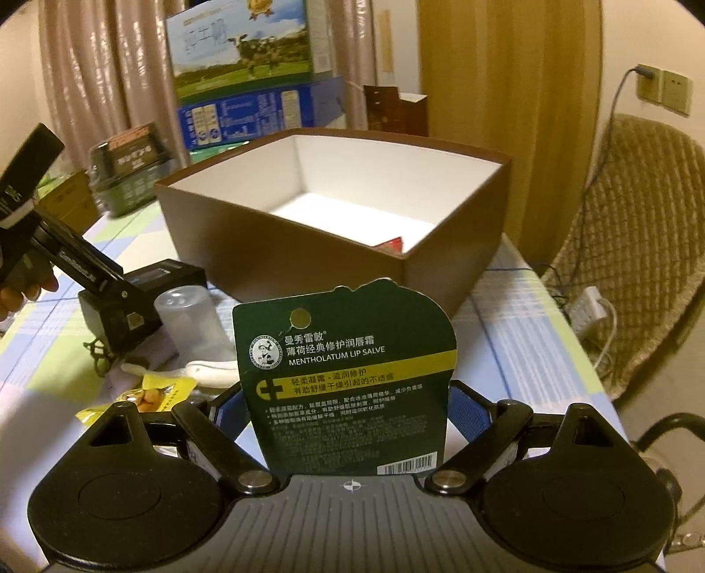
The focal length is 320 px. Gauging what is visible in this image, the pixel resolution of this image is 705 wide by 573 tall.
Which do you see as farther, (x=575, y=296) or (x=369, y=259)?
(x=575, y=296)

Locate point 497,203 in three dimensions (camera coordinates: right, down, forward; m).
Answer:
(0.141, -0.097, 0.283)

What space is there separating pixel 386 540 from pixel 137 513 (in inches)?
1.67

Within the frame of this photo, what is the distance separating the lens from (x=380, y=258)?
0.555 feet

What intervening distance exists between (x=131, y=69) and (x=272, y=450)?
5.877 feet

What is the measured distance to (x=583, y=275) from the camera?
696mm

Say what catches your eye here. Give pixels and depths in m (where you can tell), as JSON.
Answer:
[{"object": "padded chair", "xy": [639, 247]}, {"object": "green Mentholatum lip salve card", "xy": [344, 379], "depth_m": 0.110}, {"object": "shaver box", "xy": [146, 287], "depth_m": 0.266}]

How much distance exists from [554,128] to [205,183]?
2.638 ft

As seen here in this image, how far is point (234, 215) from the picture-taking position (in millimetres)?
238

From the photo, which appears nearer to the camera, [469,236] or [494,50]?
[469,236]

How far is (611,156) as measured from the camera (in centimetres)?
52.2

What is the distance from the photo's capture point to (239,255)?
0.893 ft

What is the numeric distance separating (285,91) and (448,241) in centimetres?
43.4

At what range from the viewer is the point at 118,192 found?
0.536m

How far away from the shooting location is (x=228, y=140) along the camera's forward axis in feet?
1.730

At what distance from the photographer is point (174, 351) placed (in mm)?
277

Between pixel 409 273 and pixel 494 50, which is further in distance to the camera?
pixel 494 50

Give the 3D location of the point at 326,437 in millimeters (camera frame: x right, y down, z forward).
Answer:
(-9, 48, 114)
